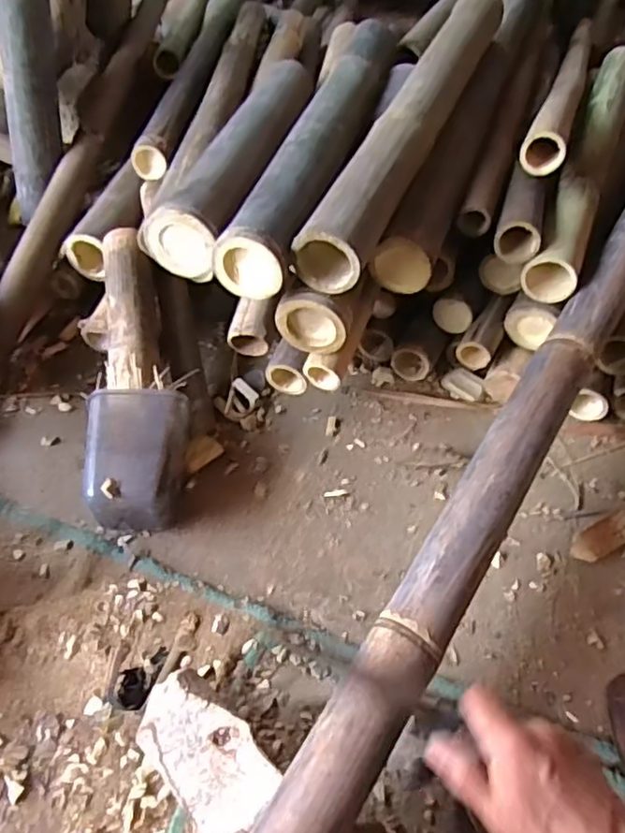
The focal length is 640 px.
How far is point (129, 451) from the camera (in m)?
0.65
